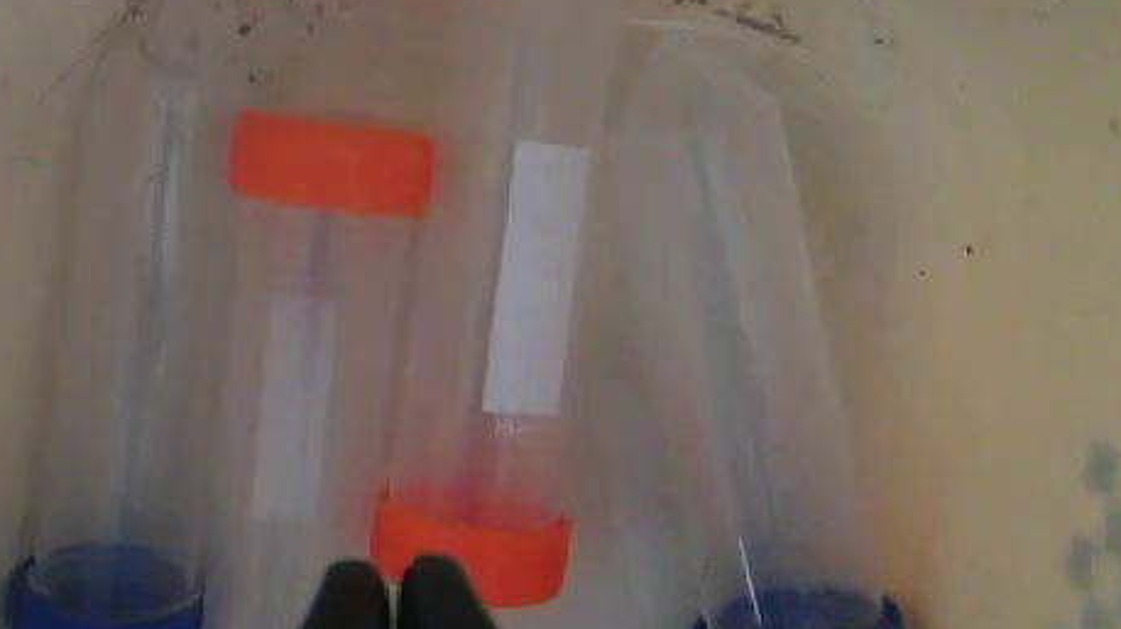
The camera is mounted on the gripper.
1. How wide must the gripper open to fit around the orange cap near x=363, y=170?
14 mm.
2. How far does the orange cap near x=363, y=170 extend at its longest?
34 mm.
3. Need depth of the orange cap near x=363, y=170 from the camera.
198 mm.
